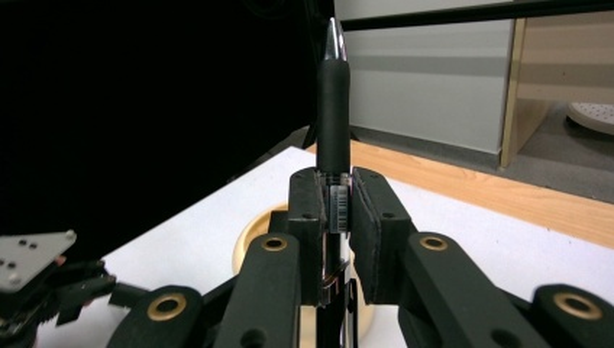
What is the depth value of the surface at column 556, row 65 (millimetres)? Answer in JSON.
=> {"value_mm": 1087}
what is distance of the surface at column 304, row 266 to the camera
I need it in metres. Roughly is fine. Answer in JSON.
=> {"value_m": 0.07}
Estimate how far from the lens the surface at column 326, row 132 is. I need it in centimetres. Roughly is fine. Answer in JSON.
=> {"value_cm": 9}
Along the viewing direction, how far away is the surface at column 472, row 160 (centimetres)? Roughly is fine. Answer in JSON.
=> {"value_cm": 144}
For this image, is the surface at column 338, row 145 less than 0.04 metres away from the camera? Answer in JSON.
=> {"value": false}
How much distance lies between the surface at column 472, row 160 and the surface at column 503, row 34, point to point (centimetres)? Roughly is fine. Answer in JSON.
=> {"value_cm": 54}
